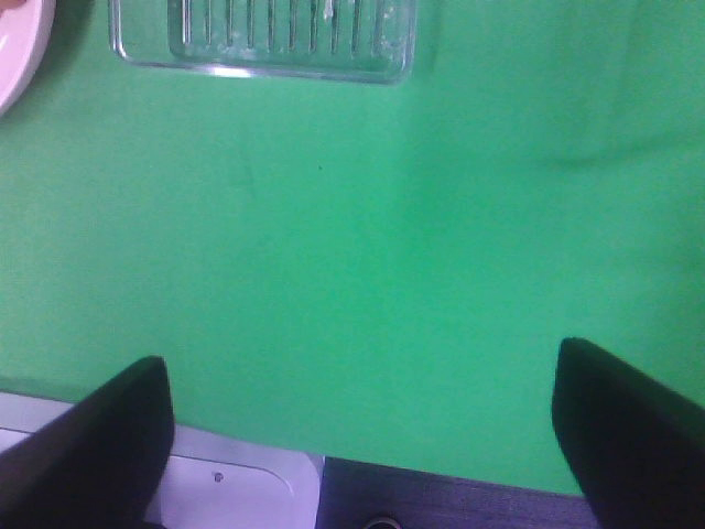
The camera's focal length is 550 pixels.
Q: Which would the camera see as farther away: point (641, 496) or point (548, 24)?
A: Point (548, 24)
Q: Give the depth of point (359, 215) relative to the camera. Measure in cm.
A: Around 30.9 centimeters
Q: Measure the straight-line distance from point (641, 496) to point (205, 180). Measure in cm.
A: Around 26.6 centimeters
